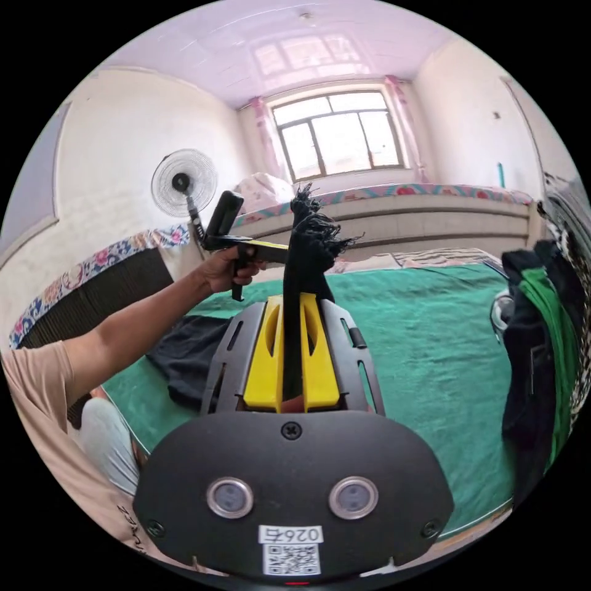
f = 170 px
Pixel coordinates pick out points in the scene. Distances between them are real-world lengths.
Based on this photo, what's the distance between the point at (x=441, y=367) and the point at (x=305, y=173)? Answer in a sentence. The 3D distance between the point at (x=441, y=367) and the point at (x=305, y=173) comes to 7.94 m.
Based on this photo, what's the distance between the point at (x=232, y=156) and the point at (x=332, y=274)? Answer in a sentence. The 3D distance between the point at (x=232, y=156) and the point at (x=332, y=274) comes to 6.85 m.
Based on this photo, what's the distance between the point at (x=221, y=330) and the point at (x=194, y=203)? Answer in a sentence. The 3D distance between the point at (x=221, y=330) and the point at (x=194, y=203) comes to 2.75 m.
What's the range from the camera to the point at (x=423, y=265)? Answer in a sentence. The estimated depth of the point at (x=423, y=265) from the camera is 1.54 m.
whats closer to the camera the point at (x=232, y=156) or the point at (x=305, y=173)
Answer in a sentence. Between the point at (x=232, y=156) and the point at (x=305, y=173), the one that comes first in depth is the point at (x=232, y=156).
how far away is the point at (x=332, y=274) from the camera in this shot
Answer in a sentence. Seen from the camera, the point at (x=332, y=274) lies at a depth of 1.79 m.
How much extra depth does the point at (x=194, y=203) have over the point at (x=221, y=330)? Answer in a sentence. The extra depth of the point at (x=194, y=203) over the point at (x=221, y=330) is 1.30 m.
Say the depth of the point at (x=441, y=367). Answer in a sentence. The point at (x=441, y=367) lies at roughly 0.67 m from the camera.
